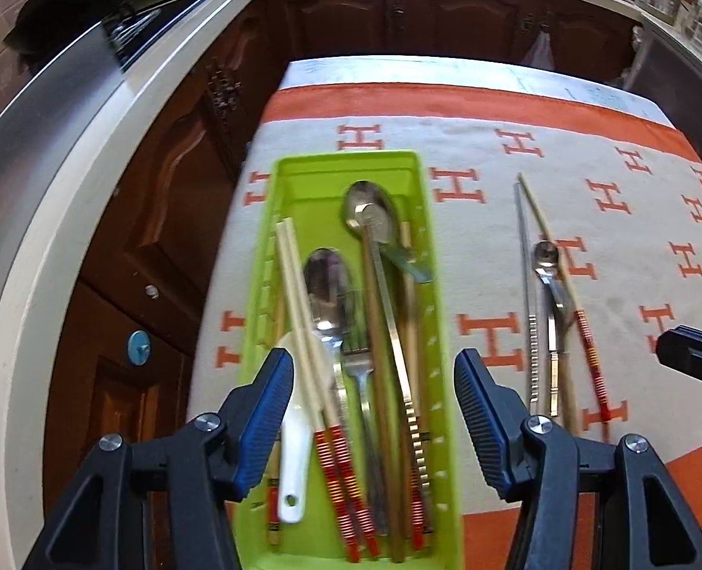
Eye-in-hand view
Looking through the camera, point (129, 208) is about 12.1 inches away.
Seen from the camera, point (167, 44) lies at a depth of 13.5 inches.
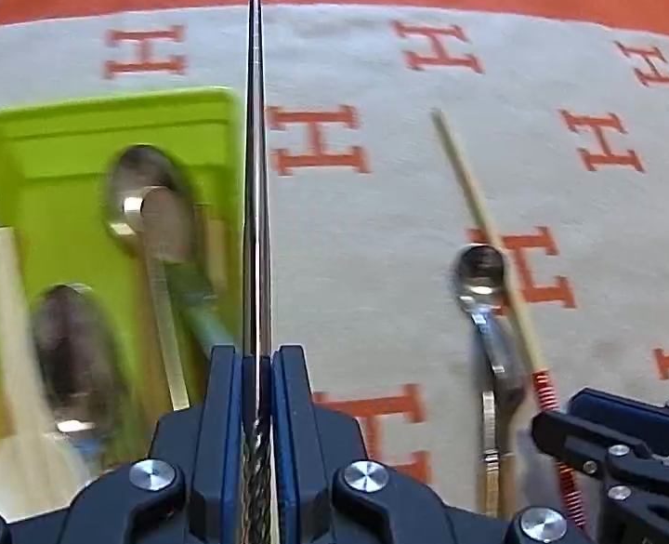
Looking through the camera, point (452, 240) is about 10.6 inches away.
Seen from the camera, point (304, 58) lies at a depth of 12.2 inches.
